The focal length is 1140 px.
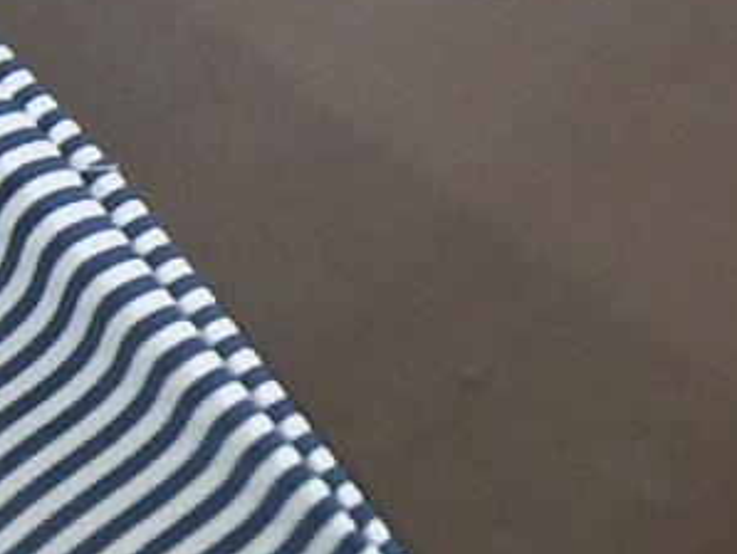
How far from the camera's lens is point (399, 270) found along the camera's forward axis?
0.685 ft

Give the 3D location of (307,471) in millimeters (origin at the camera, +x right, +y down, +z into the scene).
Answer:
(-8, 28, 166)

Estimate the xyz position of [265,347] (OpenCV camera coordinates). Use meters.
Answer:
(-0.018, 0.013, 0.211)

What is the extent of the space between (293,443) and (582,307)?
0.207ft

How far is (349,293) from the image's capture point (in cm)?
21.0

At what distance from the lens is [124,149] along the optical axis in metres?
0.218

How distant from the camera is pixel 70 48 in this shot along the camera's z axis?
22.2cm

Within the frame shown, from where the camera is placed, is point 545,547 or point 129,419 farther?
point 545,547

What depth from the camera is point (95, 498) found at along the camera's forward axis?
0.173 metres

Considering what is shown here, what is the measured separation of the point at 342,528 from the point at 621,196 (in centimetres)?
8.1

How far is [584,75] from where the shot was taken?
0.676 ft

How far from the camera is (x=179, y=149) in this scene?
0.217 m

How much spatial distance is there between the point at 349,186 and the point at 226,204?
2.3cm

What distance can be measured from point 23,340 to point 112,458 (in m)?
0.023

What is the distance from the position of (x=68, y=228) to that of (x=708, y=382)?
11.0cm

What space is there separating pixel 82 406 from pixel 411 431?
5.9 centimetres

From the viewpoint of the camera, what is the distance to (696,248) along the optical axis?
20.1cm

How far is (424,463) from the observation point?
205mm

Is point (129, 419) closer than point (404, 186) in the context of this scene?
Yes

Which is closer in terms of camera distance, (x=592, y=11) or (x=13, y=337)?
(x=13, y=337)

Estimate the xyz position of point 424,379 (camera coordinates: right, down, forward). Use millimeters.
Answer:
(10, 18, 206)
